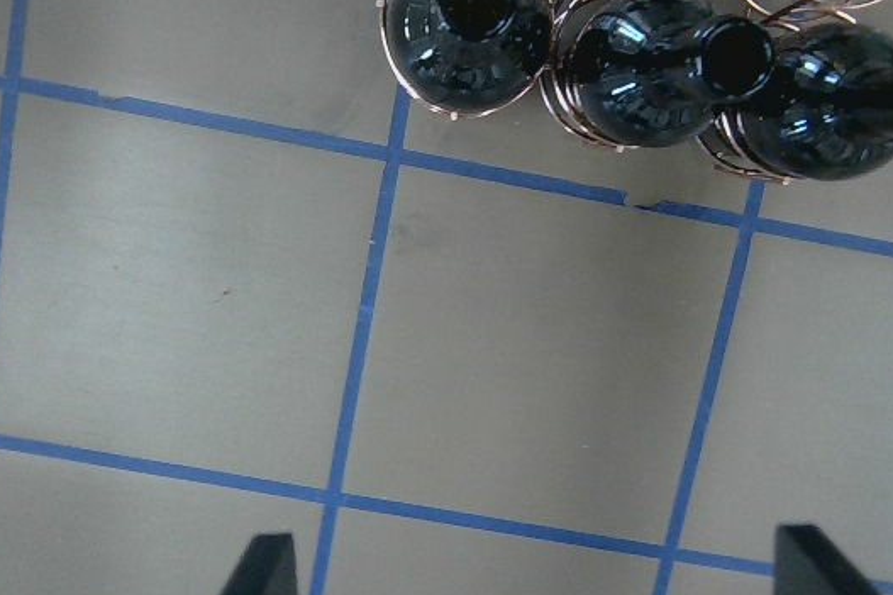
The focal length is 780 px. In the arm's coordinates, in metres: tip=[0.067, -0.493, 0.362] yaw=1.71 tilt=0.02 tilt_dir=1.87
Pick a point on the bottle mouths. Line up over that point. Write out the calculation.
Bottle mouths: pixel (741, 56)
Where the gripper would land: (481, 297)
Gap right in the image ~ 0.080 m
Gap up in the image ~ 0.115 m
Image right, in the arm's axes = (cos(yaw), sin(yaw)) = (cos(1.71), sin(1.71)) = (-0.139, 0.990)
Image up, in the arm's axes = (-sin(yaw), cos(yaw)) = (-0.990, -0.139)
Move = gap right * image right + gap up * image up = 0.080 * (-0.139, 0.990) + 0.115 * (-0.990, -0.139) = (-0.125, 0.063) m
Target = tip + move = (0.067, -0.493) + (-0.125, 0.063) = (-0.058, -0.430) m
Length of the move = sqrt((-0.125)**2 + 0.063**2) = 0.140 m
Already lined up (within 0.02 m)? 0.140 >= 0.02, so no
